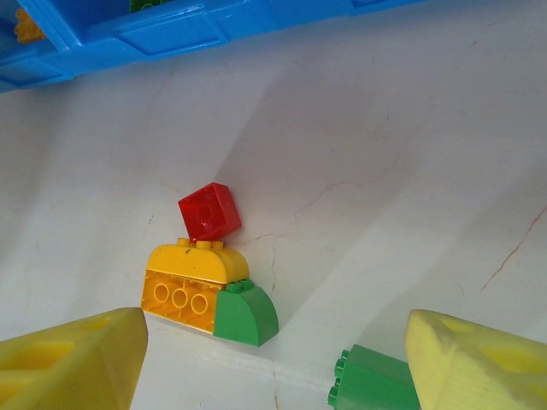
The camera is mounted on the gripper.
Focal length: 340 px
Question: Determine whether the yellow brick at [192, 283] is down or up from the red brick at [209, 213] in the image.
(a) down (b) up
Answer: a

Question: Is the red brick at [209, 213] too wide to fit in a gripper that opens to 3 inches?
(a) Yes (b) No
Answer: b

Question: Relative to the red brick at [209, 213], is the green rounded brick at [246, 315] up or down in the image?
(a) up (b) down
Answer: b

